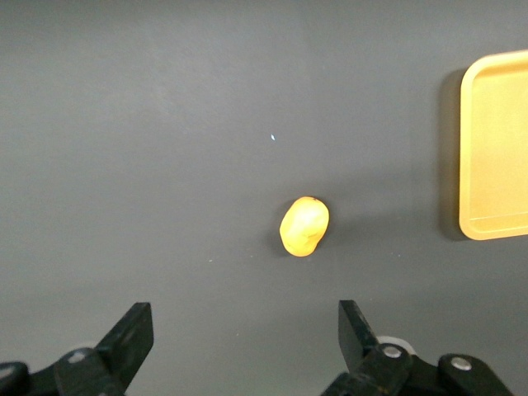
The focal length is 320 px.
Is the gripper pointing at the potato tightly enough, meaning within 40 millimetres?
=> No
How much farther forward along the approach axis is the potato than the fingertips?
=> 281 millimetres
